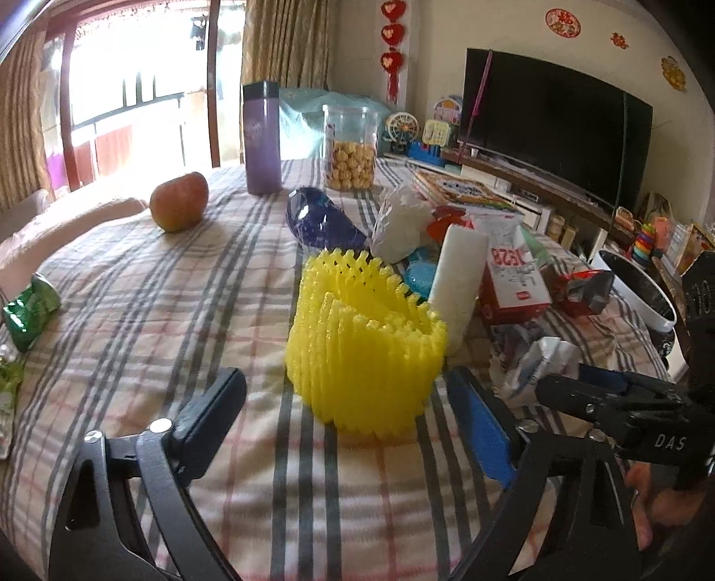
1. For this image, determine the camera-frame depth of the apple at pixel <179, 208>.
0.305 meters
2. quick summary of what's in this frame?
A black gripper faces a yellow foam net on a plaid-covered table with an apple, a purple flask, a clear jar and wrappers, with a TV in the background.
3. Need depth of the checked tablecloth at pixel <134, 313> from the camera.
0.189 meters
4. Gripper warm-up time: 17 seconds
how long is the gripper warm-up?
The gripper warm-up is 17 seconds.
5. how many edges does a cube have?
12 edges
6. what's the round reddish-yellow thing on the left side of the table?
an apple
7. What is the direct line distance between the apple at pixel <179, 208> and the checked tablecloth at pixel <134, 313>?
0.177 meters
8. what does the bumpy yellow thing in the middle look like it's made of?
plastic foam
